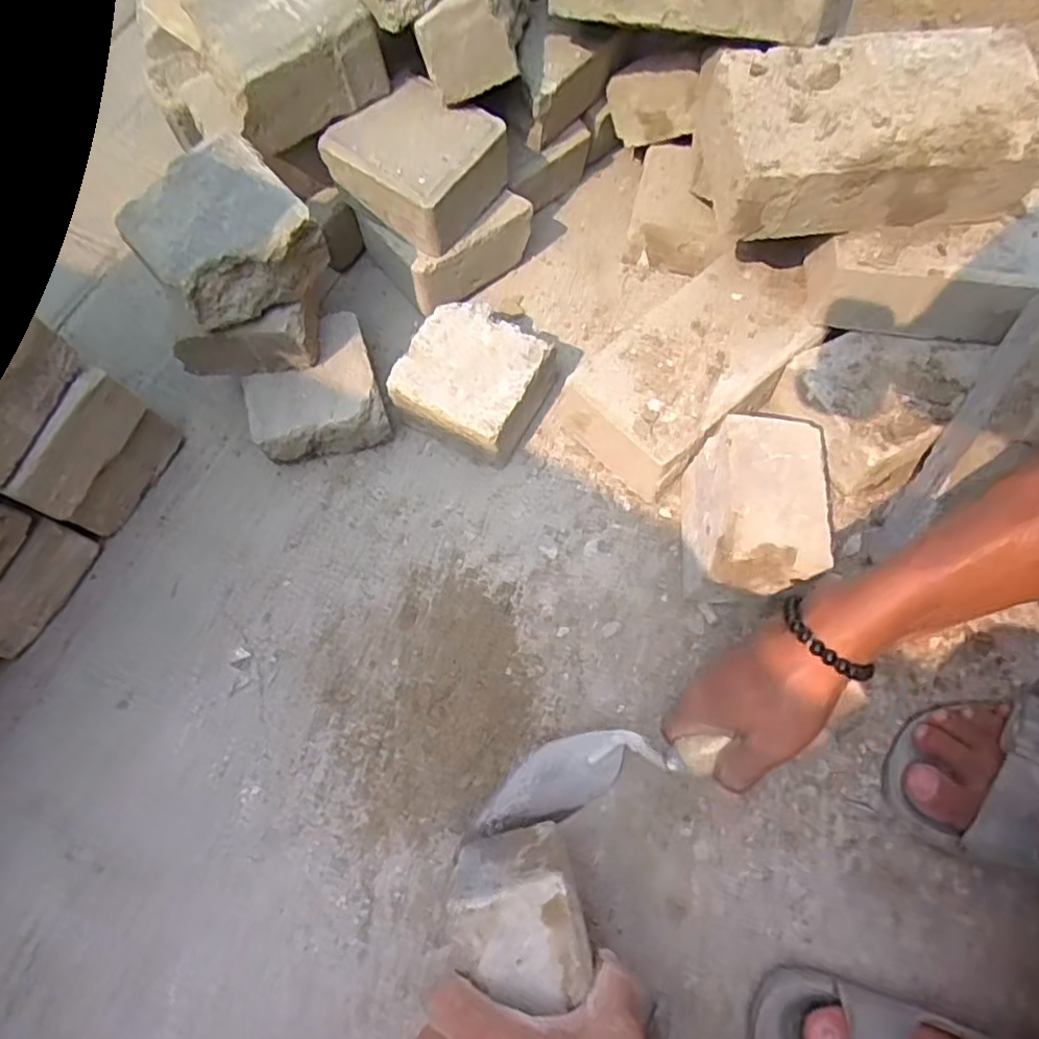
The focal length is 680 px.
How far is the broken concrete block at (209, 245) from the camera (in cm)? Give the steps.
Endpoints: (173, 160), (296, 300)
Real size ≈ 13.1 cm
Apparent size = √((296 - 173)² + (300 - 160)²) = 186 px
Depth = focal length · real size / apparent size = 680 · 13.1 / 186 = 47.9 cm
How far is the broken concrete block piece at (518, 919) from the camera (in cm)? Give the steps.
Endpoints: (538, 823), (538, 1016)
Real size ≈ 10.6 cm
Apparent size = 1016 - 823 = 193 px
Depth = focal length · real size / apparent size = 680 · 10.6 / 193 = 37.3 cm
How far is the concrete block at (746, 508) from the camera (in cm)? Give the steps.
Endpoints: (759, 415), (759, 597)
Real size ≈ 13.0 cm
Apparent size = 597 - 415 = 182 px
Depth = focal length · real size / apparent size = 680 · 13.0 / 182 = 48.6 cm
